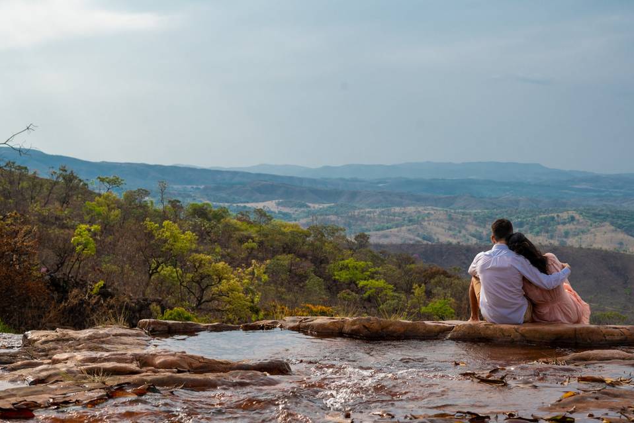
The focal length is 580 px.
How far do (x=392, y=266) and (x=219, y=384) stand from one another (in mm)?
31553

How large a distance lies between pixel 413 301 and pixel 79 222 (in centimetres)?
1587

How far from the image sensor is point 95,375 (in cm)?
512

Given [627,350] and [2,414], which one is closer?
[2,414]

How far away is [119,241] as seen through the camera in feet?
79.5

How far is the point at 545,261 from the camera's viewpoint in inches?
309

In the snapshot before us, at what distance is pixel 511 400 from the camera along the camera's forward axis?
466 cm

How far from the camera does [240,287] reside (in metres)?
15.0

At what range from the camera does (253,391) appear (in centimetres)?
494

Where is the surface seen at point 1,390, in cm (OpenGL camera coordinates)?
(-250, -142, -459)

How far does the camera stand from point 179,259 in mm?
18501

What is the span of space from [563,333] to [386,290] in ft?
67.4

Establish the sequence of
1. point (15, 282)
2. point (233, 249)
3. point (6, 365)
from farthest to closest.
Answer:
point (233, 249) > point (15, 282) > point (6, 365)

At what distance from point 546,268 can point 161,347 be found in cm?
519

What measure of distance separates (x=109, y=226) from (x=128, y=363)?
2444 centimetres

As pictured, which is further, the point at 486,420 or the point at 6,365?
the point at 6,365

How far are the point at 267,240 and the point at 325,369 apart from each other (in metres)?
28.5

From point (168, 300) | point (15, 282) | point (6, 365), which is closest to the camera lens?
point (6, 365)

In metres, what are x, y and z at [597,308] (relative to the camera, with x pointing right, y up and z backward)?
(31.19, -10.73, -64.19)

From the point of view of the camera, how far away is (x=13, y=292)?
1009cm

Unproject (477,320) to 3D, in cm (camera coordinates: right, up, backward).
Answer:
(232, -158, -838)

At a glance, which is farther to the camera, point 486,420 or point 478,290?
point 478,290

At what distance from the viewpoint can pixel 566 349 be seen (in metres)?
7.40
